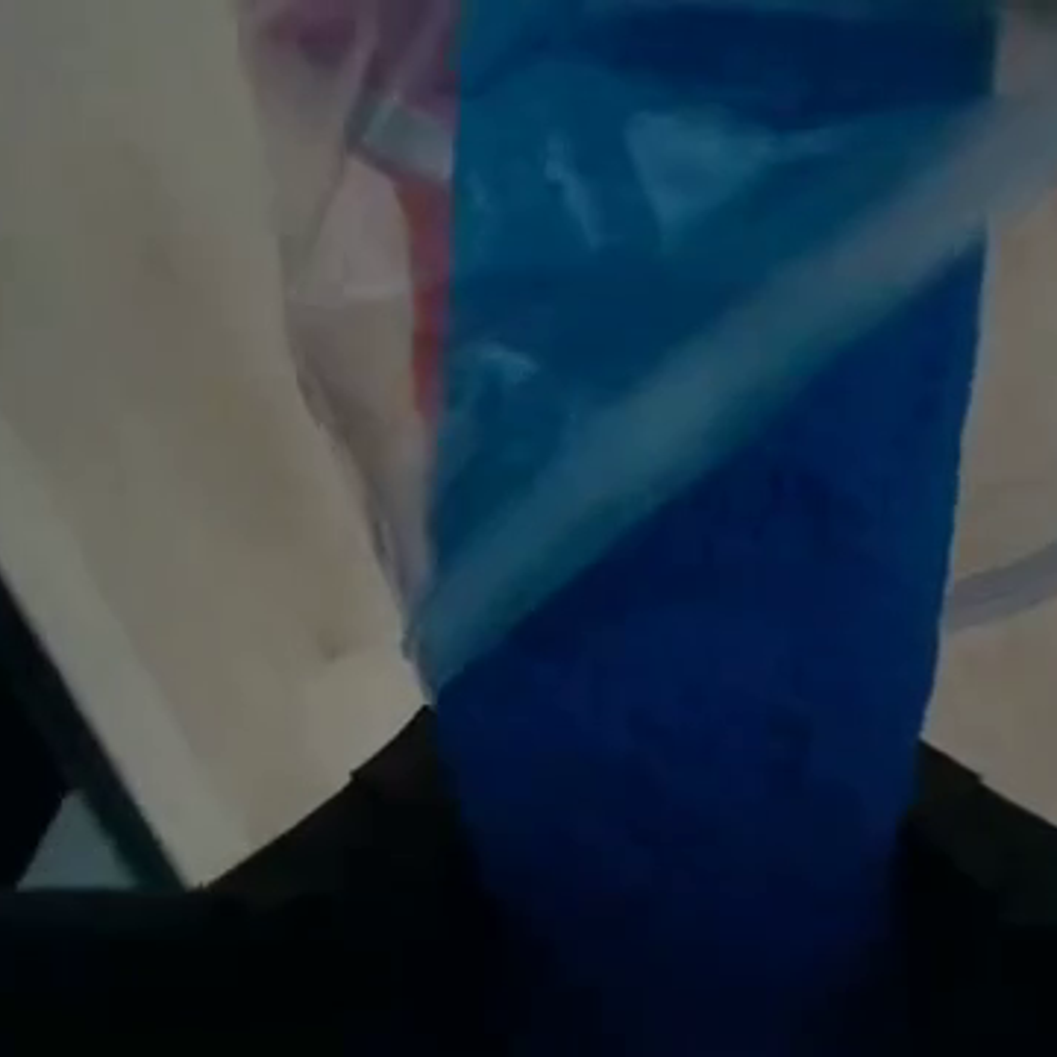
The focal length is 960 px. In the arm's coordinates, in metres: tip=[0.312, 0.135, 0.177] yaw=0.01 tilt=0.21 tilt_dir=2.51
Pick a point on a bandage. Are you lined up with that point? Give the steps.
Bandage: pixel (723, 588)
Where the gripper would land: (635, 695)
Error right in the image ≈ 0.008 m
Error up in the image ≈ 0.025 m
Image right, in the arm's axes = (cos(yaw), sin(yaw)) = (cos(0.01), sin(0.01)) = (1.000, 0.010)
Image up, in the arm's axes = (-sin(yaw), cos(yaw)) = (-0.010, 1.000)
Move = error right × image right + error up × image up = 0.008 × (1.000, 0.010) + 0.025 × (-0.010, 1.000) = (0.008, 0.025) m
Target = tip + move = (0.312, 0.135) + (0.008, 0.025) = (0.320, 0.160) m
Distance to move = √(0.008² + 0.025²) = 0.026 m
Lined up (within 0.02 m)? 0.026 ≥ 0.02, so no
